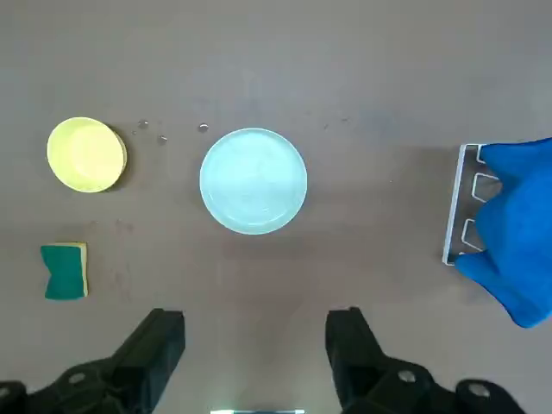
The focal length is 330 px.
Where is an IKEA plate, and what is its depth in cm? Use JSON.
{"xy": [254, 180], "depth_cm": 58.7}
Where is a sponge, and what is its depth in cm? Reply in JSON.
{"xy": [65, 271], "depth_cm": 59.8}
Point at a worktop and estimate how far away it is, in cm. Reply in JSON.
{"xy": [362, 77], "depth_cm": 55.9}
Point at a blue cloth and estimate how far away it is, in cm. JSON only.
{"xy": [517, 224], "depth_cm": 46.4}
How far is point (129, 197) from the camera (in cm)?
59.0
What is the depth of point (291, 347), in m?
0.667
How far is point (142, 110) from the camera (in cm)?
55.8
